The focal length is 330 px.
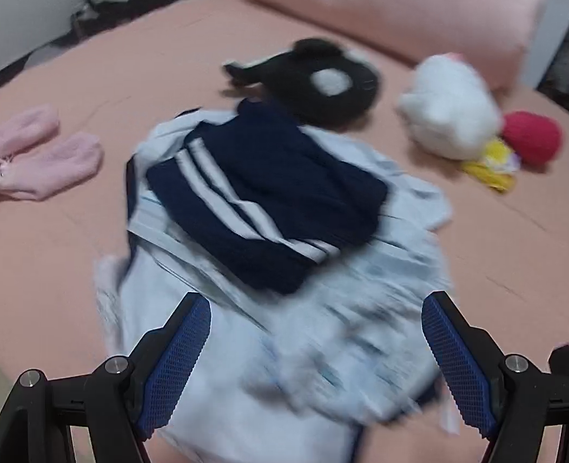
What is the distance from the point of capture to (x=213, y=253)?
0.813 feet

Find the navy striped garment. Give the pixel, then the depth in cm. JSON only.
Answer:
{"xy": [268, 195], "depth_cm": 27.8}

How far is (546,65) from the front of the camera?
1.330 m

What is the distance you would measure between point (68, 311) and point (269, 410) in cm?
19.5

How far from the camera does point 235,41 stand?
62.6cm

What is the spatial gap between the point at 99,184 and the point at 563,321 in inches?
25.01

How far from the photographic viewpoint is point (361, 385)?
0.742 ft

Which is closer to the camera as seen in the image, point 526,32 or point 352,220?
point 352,220

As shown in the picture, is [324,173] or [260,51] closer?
[324,173]

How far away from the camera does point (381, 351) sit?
0.233 metres

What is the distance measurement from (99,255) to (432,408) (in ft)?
1.140

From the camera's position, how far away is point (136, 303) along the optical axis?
260mm

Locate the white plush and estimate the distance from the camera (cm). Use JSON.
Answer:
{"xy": [451, 114], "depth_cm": 41.7}

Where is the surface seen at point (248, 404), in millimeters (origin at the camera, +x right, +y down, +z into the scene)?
(-28, 124, 218)

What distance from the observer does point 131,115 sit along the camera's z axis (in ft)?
1.415

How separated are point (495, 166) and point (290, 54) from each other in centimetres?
38.8

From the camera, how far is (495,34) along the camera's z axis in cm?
53.5

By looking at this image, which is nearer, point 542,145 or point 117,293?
point 117,293

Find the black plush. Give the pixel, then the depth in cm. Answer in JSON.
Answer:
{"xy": [316, 82], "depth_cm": 42.8}

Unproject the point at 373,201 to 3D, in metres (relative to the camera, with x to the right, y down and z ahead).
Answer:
(0.073, -0.024, 0.267)

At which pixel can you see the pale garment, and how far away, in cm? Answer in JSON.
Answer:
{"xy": [224, 369], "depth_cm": 22.5}
